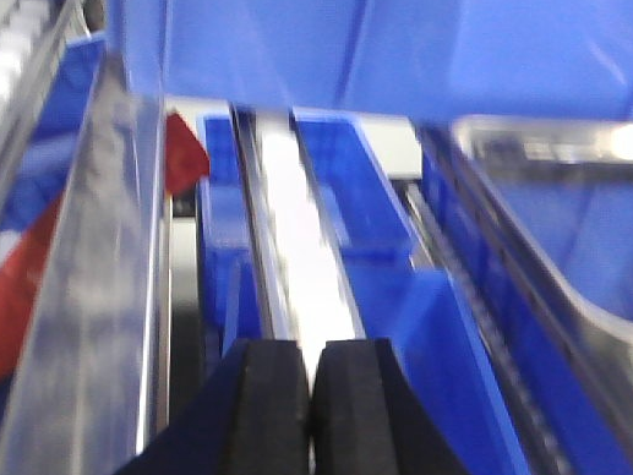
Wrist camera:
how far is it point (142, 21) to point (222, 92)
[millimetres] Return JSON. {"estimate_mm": 58}
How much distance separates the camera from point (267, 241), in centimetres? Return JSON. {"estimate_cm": 29.9}
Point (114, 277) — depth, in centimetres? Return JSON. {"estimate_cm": 24.9}
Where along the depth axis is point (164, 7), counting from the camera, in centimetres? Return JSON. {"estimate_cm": 31.3}
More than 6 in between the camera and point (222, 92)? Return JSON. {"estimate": true}
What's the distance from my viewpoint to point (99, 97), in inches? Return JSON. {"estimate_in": 13.8}
